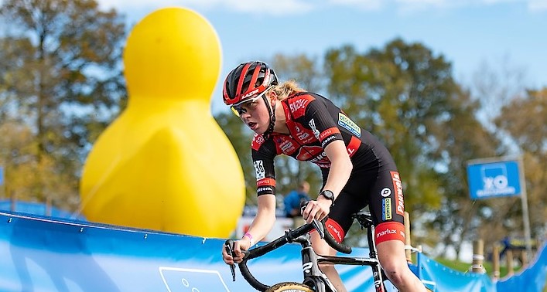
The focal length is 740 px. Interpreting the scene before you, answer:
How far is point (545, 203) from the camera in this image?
1655 inches

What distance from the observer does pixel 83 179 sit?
13.3 m

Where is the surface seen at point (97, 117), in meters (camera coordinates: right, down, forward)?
(-9.72, -1.56, 40.88)

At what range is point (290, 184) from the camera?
125 feet

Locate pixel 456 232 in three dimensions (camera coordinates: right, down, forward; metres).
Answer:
(10.95, 5.22, 44.47)

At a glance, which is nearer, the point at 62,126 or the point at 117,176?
the point at 117,176

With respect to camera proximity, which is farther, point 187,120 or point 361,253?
point 187,120

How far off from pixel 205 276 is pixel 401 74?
133 ft

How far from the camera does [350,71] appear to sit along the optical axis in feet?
133

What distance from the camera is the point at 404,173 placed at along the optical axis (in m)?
39.7

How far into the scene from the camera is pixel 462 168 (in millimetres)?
43562

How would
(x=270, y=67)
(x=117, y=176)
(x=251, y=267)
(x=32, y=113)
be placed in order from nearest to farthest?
(x=270, y=67), (x=251, y=267), (x=117, y=176), (x=32, y=113)

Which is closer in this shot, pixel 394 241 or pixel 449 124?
pixel 394 241

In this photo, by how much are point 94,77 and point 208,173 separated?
3026 centimetres

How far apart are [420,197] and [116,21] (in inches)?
783

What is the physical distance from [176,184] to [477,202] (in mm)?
32071

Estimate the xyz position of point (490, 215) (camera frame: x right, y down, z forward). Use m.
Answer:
(12.49, 4.04, 42.75)

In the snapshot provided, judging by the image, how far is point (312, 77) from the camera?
3988 cm

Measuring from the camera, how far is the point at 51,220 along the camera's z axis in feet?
15.6

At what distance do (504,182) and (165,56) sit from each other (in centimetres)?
1096

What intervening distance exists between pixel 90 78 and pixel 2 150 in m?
8.41

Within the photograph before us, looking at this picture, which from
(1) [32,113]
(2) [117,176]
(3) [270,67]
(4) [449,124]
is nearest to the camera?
(3) [270,67]

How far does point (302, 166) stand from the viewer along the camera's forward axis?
38750mm
